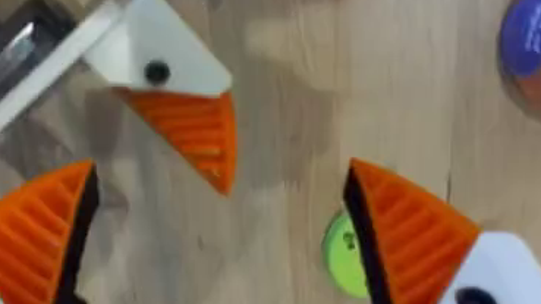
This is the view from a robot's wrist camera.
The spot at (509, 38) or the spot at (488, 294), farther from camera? spot at (509, 38)
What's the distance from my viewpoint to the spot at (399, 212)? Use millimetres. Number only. 161
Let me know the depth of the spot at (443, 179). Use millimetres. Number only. 455
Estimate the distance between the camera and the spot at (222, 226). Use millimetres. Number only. 440
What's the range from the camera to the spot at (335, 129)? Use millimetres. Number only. 427
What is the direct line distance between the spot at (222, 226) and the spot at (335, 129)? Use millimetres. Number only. 120
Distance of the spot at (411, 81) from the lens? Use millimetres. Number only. 423
